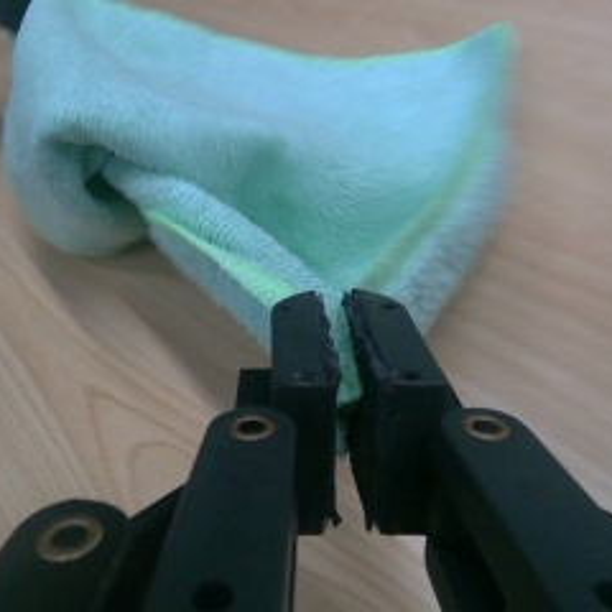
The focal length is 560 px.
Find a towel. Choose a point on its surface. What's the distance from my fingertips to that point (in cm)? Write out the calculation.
Where the fingertips would meet: pixel (331, 337), depth ≈ 11.2 cm
Towel: pixel (302, 169), depth ≈ 19.6 cm
Ahead = object depth − fingertip depth = 19.6 − 11.2 = 8.4 cm
Right of the fingertips ≈ -0.4 cm
Down from the fingertips ≈ -5.4 cm
Distance = √(ahead² + right² + down²) = √(8.4² + (-0.4)² + (-5.4)²) = 10.0 cm
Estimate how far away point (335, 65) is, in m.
0.265
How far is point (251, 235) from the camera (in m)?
0.161
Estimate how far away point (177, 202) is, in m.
0.168
